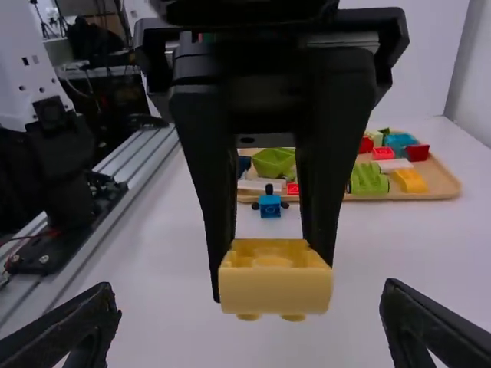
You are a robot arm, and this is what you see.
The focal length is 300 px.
Width of the yellow block please.
1: 1.5 cm
2: 0.7 cm
3: 3.2 cm
4: 6.9 cm
-> 3
